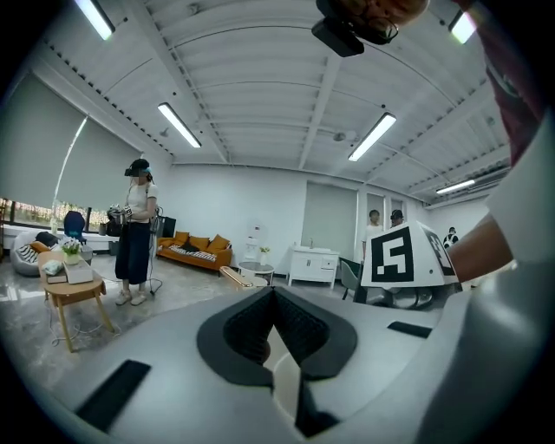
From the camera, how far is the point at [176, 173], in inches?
Roughly 125.1in
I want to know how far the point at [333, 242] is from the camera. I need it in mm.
Roughly 3160mm
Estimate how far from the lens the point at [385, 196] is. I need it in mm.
Roughly 3216mm
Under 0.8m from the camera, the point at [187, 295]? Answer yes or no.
No
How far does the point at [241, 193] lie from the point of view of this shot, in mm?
Roughly 3142mm
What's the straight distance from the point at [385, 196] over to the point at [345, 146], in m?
Roughly 2.316m
